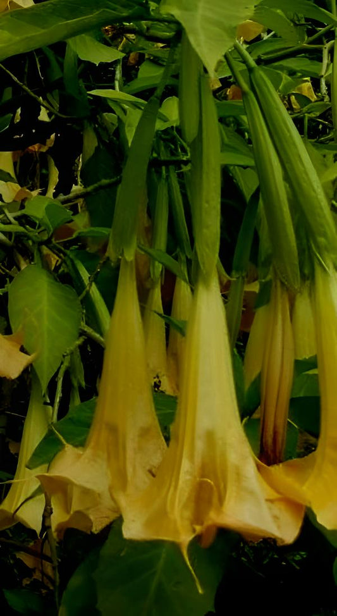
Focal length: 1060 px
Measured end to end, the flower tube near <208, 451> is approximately 14.3 centimetres.
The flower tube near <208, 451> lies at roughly 57.7 centimetres from the camera.
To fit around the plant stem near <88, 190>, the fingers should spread 0.7 centimetres.
